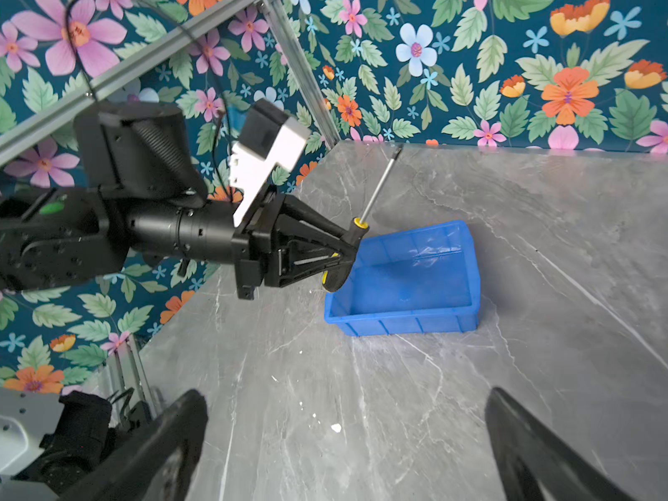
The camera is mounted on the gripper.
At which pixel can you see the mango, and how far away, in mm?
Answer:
No mango in view, so I can't say.
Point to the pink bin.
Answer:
There isn't a pink bin in this view.
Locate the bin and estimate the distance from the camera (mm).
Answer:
(400,322), 358 mm
